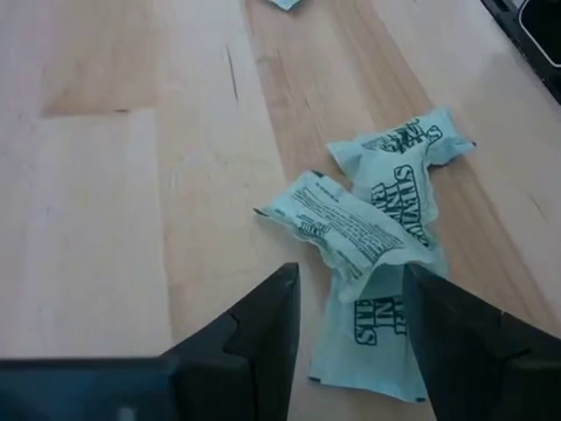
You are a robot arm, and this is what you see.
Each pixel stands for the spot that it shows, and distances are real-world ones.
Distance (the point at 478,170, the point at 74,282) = 15.5 centimeters
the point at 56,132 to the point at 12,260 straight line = 5.3 centimeters
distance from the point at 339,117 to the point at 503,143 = 7.4 centimeters
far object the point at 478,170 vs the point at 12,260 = the point at 478,170
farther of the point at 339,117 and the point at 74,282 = the point at 339,117
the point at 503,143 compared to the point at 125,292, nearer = the point at 125,292
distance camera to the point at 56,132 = 15.6 centimeters
